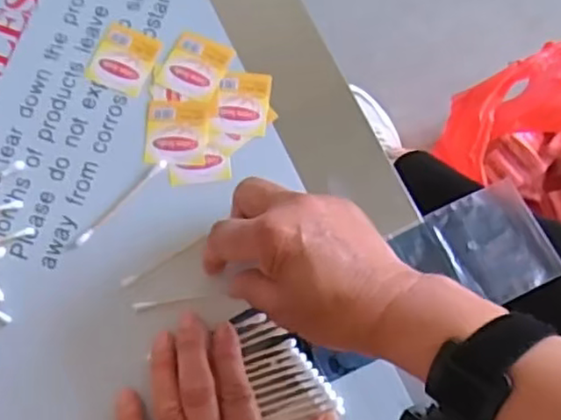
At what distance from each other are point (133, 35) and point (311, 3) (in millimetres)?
559

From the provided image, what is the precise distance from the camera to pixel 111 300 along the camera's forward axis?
16.12 inches

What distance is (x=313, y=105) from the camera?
437 millimetres

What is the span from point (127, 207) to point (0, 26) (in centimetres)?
15.7

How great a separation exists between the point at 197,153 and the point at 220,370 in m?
0.137

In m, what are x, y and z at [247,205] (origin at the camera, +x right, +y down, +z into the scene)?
(-0.019, -0.002, 0.379)

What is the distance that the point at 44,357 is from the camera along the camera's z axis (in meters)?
0.405

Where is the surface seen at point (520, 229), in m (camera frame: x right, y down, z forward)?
(0.148, 0.012, 0.410)

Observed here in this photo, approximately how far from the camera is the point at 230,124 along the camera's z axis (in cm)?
43.4

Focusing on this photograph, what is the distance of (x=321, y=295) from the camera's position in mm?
332

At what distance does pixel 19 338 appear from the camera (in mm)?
407

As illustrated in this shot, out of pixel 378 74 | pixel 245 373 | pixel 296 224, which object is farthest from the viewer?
pixel 378 74

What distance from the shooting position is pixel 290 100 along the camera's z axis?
0.438 metres

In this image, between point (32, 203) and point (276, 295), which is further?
point (32, 203)

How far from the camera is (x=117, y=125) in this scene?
0.438 meters

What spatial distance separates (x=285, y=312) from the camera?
0.349m

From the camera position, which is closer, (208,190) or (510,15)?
(208,190)

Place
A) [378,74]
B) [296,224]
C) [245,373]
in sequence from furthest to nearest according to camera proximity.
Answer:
[378,74] > [245,373] > [296,224]

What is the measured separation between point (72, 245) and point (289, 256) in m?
0.158

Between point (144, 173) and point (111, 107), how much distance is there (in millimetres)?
51

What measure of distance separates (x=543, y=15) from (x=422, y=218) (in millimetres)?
674

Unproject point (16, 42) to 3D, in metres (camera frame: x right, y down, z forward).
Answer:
(-0.178, -0.113, 0.454)
